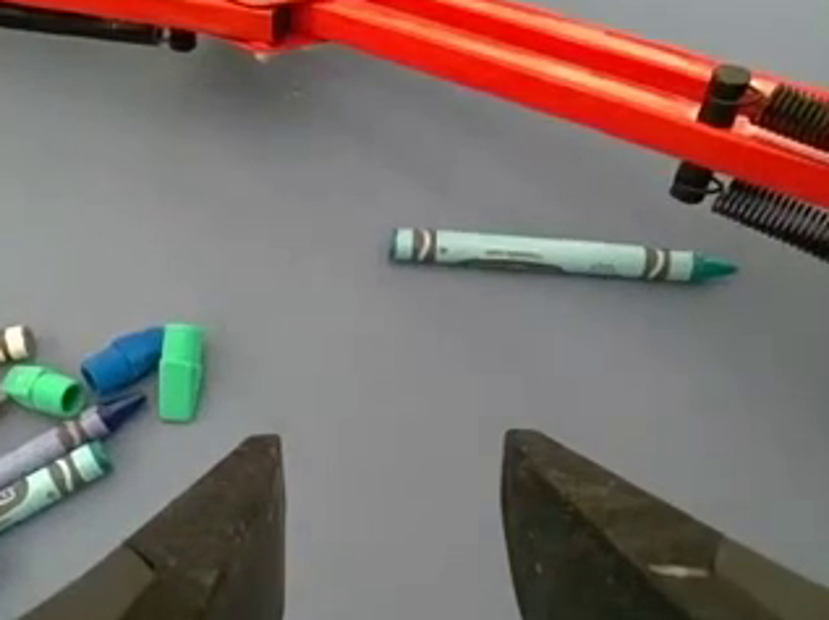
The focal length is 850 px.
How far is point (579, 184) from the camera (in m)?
0.239
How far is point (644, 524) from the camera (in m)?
0.078
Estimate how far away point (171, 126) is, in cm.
25.6
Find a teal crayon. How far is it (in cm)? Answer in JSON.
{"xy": [560, 257], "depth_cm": 22.4}
